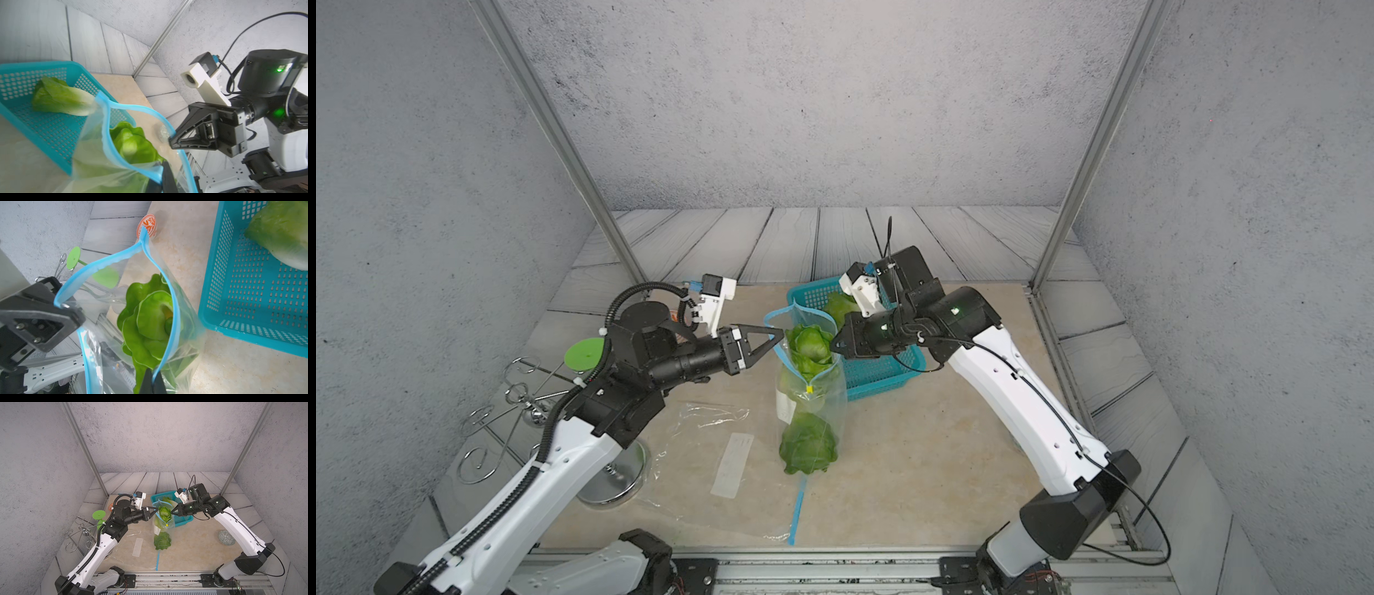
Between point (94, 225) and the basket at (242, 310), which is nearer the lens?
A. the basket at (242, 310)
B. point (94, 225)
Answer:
A
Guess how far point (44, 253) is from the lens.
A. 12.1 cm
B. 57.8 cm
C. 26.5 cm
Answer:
B
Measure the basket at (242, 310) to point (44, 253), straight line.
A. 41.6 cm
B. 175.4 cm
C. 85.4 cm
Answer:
C
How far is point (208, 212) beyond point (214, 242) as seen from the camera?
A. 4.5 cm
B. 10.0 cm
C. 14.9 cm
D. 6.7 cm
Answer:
C
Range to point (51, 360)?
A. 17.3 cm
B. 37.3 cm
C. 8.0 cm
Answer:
B
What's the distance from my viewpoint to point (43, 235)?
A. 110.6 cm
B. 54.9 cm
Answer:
B
